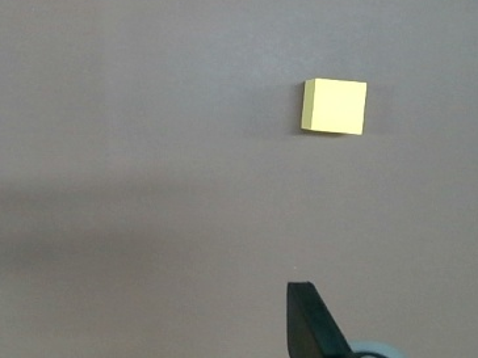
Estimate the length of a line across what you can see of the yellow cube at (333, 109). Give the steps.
Physical size ≈ 6.1 cm
Edge pixels: (331, 131), (336, 80)
Size in pixels = √((336 - 331)² + (131 - 80)²) = 51 px
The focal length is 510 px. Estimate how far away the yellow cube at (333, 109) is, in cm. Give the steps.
Distance = focal length · physical size / size in pixels = 510 · 6.1 / 51 = 61.0 cm
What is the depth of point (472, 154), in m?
0.647
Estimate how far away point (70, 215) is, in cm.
67.8
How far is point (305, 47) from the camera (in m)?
0.659
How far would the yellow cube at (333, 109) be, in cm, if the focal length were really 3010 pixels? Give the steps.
Distance = focal length · physical size / size in pixels = 3010 · 6.1 / 51 = 360.0 cm
